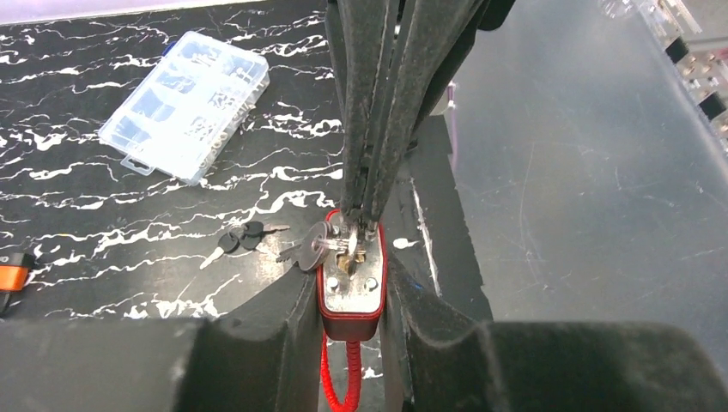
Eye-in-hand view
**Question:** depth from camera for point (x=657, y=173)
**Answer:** Looks like 49.1 centimeters.

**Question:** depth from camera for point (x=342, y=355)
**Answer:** Looks like 39.8 centimeters.

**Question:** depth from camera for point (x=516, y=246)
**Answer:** Looks like 44.9 centimeters.

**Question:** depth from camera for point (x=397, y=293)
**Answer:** Looks like 9.5 centimeters.

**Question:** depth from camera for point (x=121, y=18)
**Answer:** Looks like 59.8 centimeters.

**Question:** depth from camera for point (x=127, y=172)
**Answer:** Looks like 48.5 centimeters.

